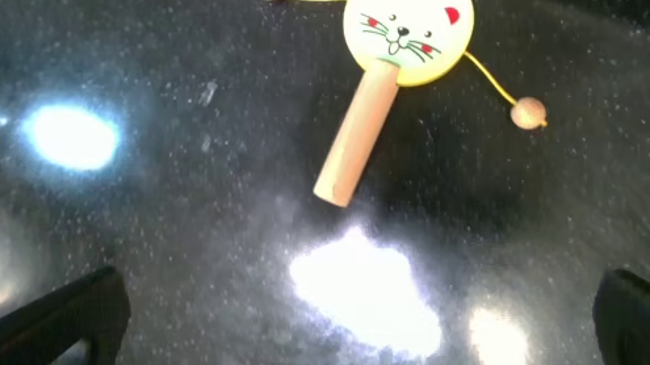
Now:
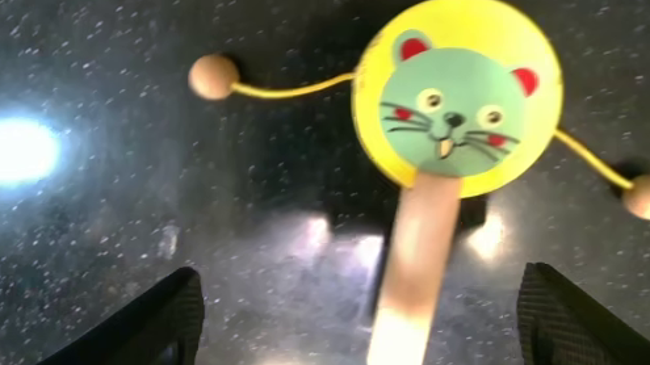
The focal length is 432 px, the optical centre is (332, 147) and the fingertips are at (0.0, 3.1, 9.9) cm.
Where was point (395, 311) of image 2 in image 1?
[340, 148]
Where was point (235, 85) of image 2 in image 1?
out of view
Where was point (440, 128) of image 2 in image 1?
[393, 35]
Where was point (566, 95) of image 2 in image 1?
[481, 36]
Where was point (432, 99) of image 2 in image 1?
[391, 16]
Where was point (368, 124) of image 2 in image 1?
[349, 25]
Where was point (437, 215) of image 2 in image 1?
[380, 87]
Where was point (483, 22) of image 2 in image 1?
out of view
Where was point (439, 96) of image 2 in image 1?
[395, 15]
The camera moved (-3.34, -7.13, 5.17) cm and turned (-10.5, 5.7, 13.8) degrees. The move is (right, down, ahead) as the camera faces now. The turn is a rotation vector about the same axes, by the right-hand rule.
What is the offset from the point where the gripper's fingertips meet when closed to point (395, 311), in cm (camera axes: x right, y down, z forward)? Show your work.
Match in image 1: (340, 148)
Lens distortion: small
With the camera's turn undone = (340, 148) rotated by (10.5, -5.7, -13.8) degrees = (287, 72)
Disparity in y = 72 - 311 = -239 px
Pixels from centre = 72 - 147 = -75 px
Depth = (focal length * move down - pixels from centre * move ahead) / disparity = (432 * (-7.13) - (-75) * 5.17) / (-239) = (-3080.16 - (-387.75)) / (-239) = -2692.41 / (-239) = 11.3 cm
Right of the camera = (x - centre x) * depth / focal length = (395 - 332) * 11.3 / 432 = 1.6 cm
Down from the camera = (y - centre y) * depth / focal length = (311 - 147) * 11.3 / 432 = 4.3 cm
From the fingertips = (right, down, depth) - fingertips = (1.6, 4.3, 11.3) - (0.0, 3.1, 9.9) = (1.6, 1.2, 1.4) cm
Between the fingers? maybe
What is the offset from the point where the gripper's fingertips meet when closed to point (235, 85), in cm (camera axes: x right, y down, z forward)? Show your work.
Match in image 1: out of view, so can't triangulate
Depth by eye: about 10.9 cm
Right of the camera = (x - centre x) * depth / focal length = (235 - 332) * 10.9 / 432 = -2.4 cm
Down from the camera = (y - centre y) * depth / focal length = (85 - 147) * 10.9 / 432 = -1.6 cm
From the fingertips = (right, down, depth) - fingertips = (-2.4, -1.6, 10.9) - (0.0, 3.1, 9.9) = (-2.4, -4.7, 1.0) cm
Between the fingers? no
